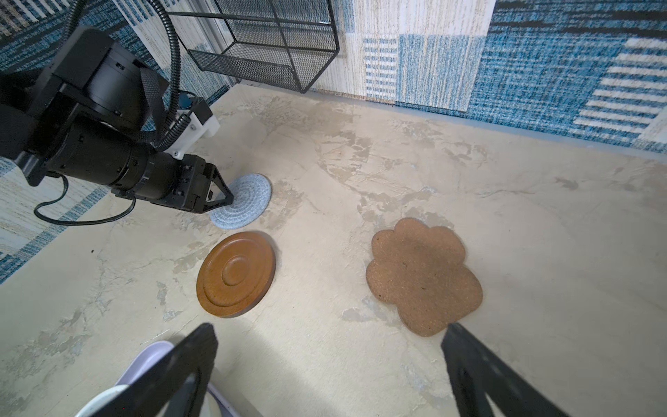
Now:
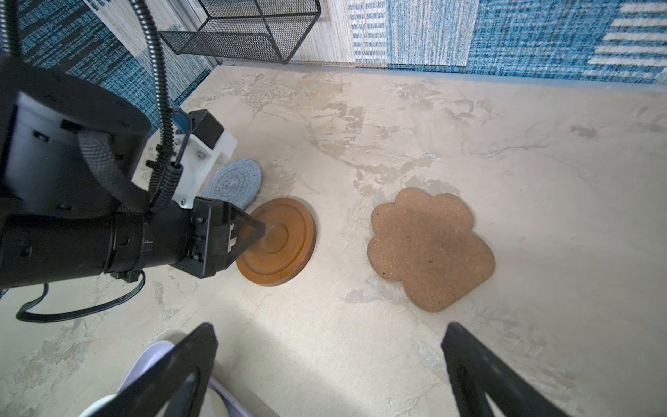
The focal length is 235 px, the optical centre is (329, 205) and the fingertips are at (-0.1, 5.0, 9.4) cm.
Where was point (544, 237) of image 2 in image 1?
[527, 276]
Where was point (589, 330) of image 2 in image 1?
[563, 366]
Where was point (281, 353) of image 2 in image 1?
[277, 364]
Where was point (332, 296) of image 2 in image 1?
[330, 312]
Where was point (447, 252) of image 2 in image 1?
[439, 281]
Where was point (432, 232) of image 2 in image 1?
[427, 261]
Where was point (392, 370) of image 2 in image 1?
[381, 389]
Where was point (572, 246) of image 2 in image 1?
[551, 286]
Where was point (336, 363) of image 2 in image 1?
[330, 378]
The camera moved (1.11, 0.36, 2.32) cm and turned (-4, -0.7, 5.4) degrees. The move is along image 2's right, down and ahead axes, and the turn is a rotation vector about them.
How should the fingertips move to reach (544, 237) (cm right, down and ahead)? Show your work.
Same point in image 1: (527, 276)
Lens distortion: small
With the camera's turn undone = (527, 276) rotated by (4, 0.7, -5.4) degrees = (534, 240)
Parallax in x = 534 - 544 = -10 px
Pixels from centre = 534 - 329 = 205 px
Depth = (focal length * move right - pixels from centre * move ahead) / parallax = (235 * 1.11 - 205 * 2.32) / (-10) = (260.85 - 475.6) / (-10) = -214.75 / (-10) = 21.5 cm
Right of the camera = (x - centre x) * depth / focal length = (544 - 329) * 21.5 / 235 = 19.7 cm
Down from the camera = (y - centre y) * depth / focal length = (237 - 205) * 21.5 / 235 = 2.9 cm
From the fingertips = (right, down, depth) - fingertips = (19.7, 2.9, 21.5) - (-0.1, 5.0, 9.4) = (19.8, -2.1, 12.1) cm
Between the fingers? no
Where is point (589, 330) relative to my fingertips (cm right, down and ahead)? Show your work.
Same point in image 1: (563, 366)
Lens distortion: small
With the camera's turn undone = (563, 366) rotated by (4, 0.7, -5.4) degrees = (572, 323)
Parallax in x = 572 - 589 = -17 px
Pixels from centre = 572 - 329 = 243 px
Depth = (focal length * move right - pixels from centre * move ahead) / parallax = (235 * 1.11 - 243 * 2.32) / (-17) = (260.85 - 563.76) / (-17) = -302.91 / (-17) = 17.8 cm
Right of the camera: about 19.8 cm
Down from the camera: about 8.9 cm
From the fingertips = (right, down, depth) - fingertips = (19.8, 8.9, 17.8) - (-0.1, 5.0, 9.4) = (19.9, 3.9, 8.4) cm
Between the fingers? no
